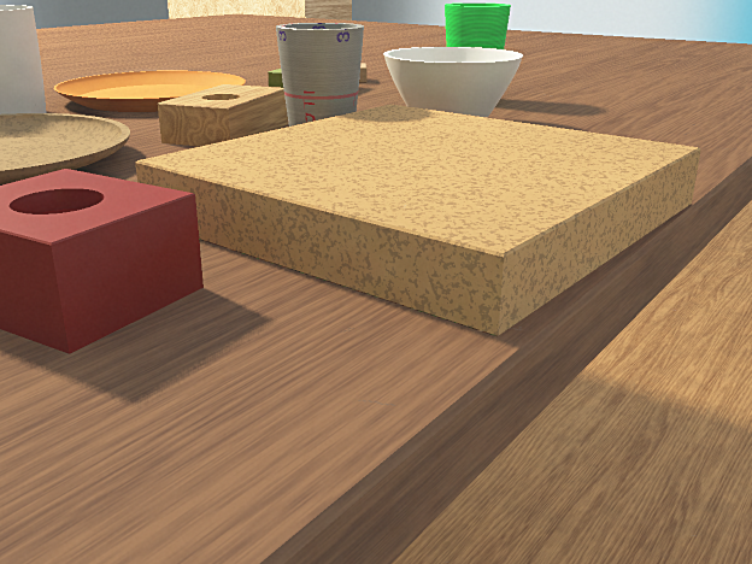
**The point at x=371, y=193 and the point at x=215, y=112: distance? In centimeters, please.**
20 cm

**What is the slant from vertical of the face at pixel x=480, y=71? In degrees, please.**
19 deg

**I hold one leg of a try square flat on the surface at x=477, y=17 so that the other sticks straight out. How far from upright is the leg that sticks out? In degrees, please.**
85 deg

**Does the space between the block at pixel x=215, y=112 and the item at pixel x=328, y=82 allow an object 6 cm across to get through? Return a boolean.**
false

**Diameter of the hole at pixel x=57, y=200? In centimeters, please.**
3 cm

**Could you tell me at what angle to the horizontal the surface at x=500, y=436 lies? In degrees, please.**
90 deg

